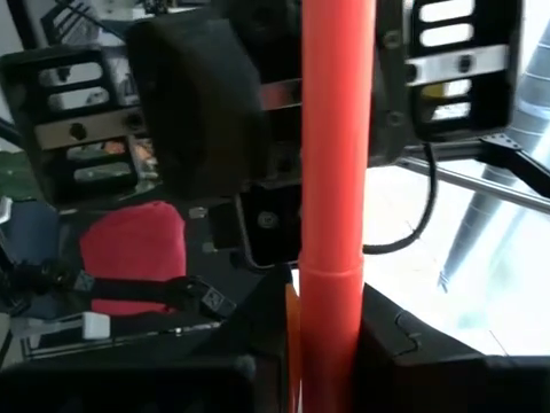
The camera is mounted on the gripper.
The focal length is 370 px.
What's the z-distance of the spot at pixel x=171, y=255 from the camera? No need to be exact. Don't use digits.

one hundred seventy-nine centimetres

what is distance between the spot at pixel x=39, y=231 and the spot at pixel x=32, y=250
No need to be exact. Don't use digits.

thirteen centimetres

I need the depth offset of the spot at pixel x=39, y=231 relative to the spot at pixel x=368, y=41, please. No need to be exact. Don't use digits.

one hundred fifty-five centimetres

